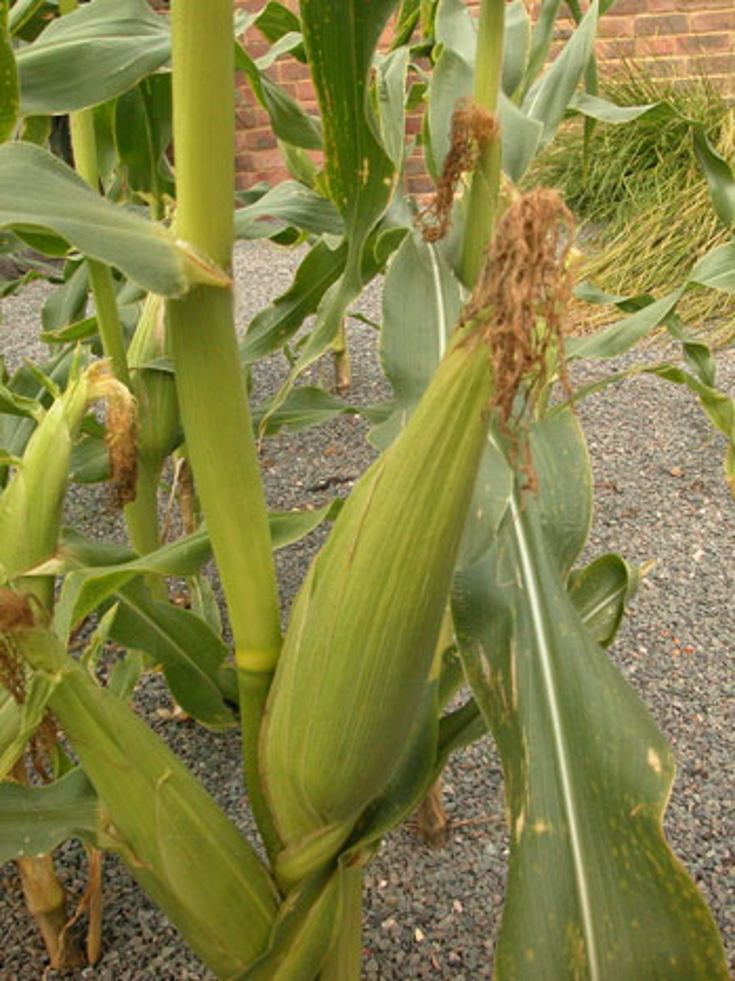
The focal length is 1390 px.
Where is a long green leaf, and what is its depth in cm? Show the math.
Location: (576, 780)
Endpoints: (517, 494), (631, 973)
Size in the image = √((631 - 517)² + (973 - 494)²) = 492 px
Physical size ≈ 22.0 cm
Distance from the camera = focal length · physical size / size in the image = 1390 · 22.0 / 492 = 62.2 cm
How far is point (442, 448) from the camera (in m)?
0.53
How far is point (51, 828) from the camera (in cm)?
66.3
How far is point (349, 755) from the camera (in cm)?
58.4
